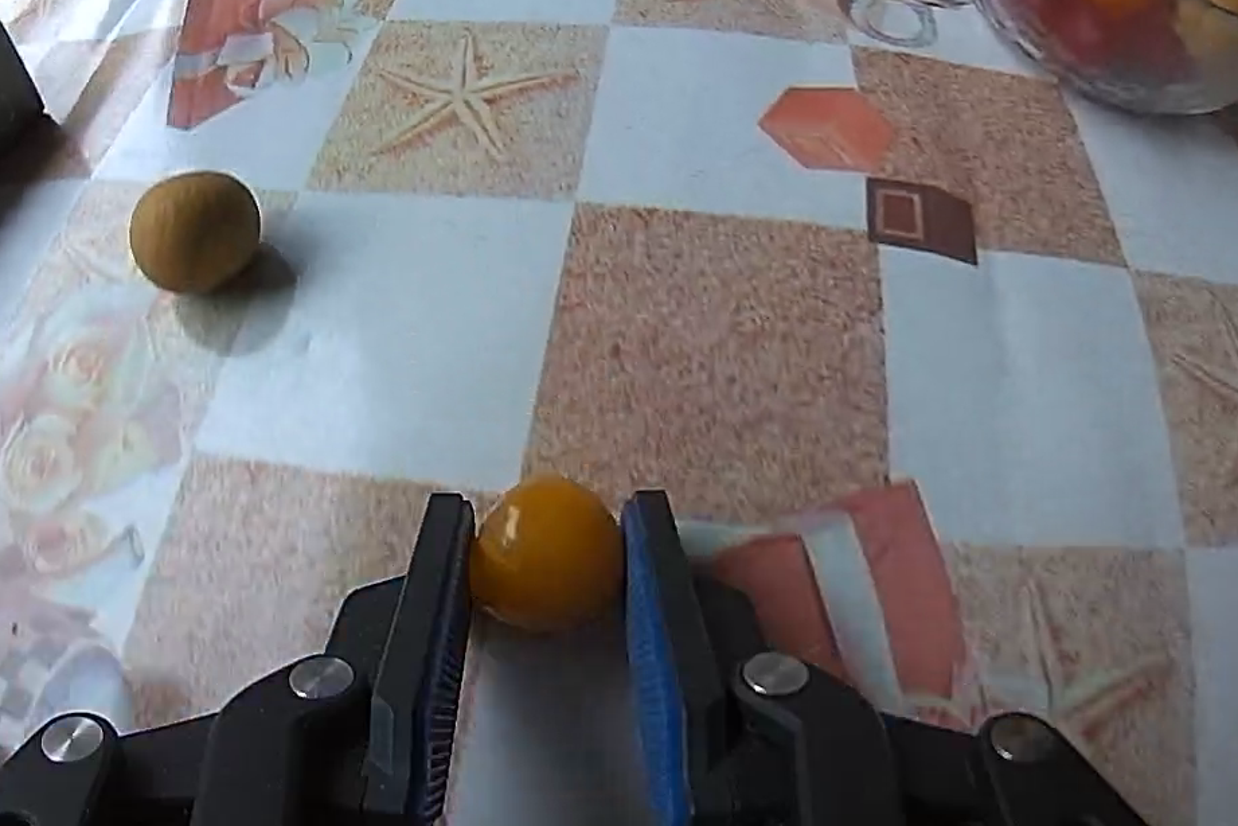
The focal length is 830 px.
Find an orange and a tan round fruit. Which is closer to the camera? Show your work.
Orange: at (550, 544), depth ≈ 11.1 cm
Tan round fruit: at (192, 228), depth ≈ 15.3 cm
Compare the depths: 11.1 < 15.3
Closer to the camera: orange
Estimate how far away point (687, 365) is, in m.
0.149
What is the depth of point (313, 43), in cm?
21.7
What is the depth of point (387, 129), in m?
0.193
